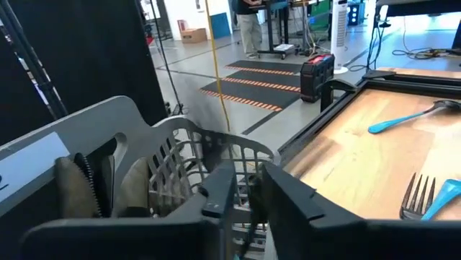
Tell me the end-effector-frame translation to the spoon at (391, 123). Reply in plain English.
Using the gripper's own axes, the move from the fingertips to the spoon at (391, 123) is 27.4 cm right, 7.1 cm down and 30.0 cm forward.
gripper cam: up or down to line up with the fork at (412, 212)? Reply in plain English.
In the gripper's camera frame, the direction toward the fork at (412, 212) is down.
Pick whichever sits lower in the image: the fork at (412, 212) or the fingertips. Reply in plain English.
The fork at (412, 212) is lower in the image.
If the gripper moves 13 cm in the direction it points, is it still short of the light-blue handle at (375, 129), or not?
yes
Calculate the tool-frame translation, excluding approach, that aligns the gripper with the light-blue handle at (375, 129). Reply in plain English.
To center the light-blue handle at (375, 129) on the tool axis, the gripper moves 24.1 cm right and 7.9 cm down.
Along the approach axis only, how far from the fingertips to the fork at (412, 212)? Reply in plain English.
Projected onto the approach axis, the distance from the fingertips to the fork at (412, 212) comes to 11.6 cm.
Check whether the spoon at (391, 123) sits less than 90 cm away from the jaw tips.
yes
